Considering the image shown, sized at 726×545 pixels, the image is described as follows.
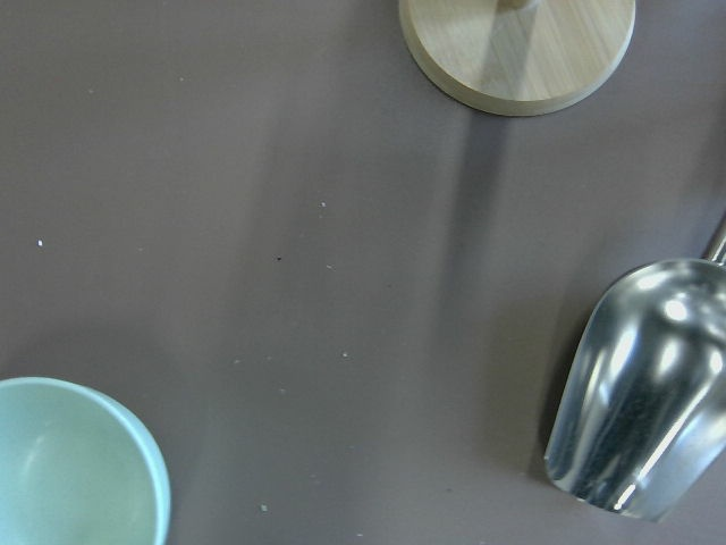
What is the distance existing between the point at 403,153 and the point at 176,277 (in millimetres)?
162

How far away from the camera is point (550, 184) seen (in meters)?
0.328

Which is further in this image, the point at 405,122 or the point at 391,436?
the point at 405,122

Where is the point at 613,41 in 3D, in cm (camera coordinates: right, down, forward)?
(15.6, -14.4, 32.8)

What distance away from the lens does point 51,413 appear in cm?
30.0

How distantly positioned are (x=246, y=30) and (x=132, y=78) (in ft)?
0.266

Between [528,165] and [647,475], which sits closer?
[647,475]

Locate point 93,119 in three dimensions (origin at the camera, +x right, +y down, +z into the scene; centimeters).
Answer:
(-17.5, -9.8, 33.8)

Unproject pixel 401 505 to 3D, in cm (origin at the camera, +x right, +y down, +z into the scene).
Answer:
(2.1, 13.7, 30.7)

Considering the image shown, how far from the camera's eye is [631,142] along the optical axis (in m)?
0.330

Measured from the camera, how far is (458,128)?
33.4 cm

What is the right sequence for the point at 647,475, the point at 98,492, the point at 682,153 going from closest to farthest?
the point at 647,475 → the point at 98,492 → the point at 682,153

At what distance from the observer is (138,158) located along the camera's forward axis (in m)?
0.335

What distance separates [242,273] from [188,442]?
0.106m

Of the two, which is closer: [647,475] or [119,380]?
[647,475]

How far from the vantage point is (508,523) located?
0.304 metres

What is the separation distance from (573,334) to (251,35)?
10.99 inches

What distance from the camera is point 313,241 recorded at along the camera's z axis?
32.7 cm

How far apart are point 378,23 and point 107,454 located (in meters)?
0.317

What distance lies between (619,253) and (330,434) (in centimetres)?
20.8

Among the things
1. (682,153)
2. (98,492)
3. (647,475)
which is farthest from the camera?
(682,153)

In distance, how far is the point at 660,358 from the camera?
0.939 feet

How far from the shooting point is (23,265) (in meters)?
0.328
